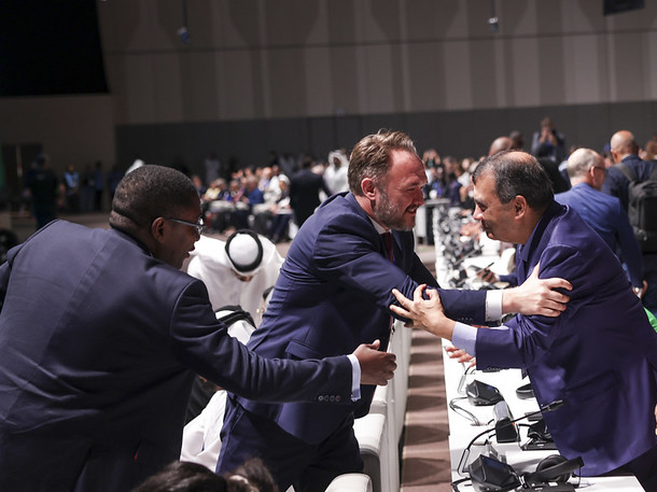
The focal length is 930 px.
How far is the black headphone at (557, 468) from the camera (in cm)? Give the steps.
Edge pixels: (525, 474), (581, 467)
True size parallel to the image plane: about 14.4 cm
Size in the image = sqrt((581 - 525)^2 + (474 - 467)^2) = 56 px
Depth = focal length * true size / size in the image = 930 * 14.4 / 56 = 239.1 cm
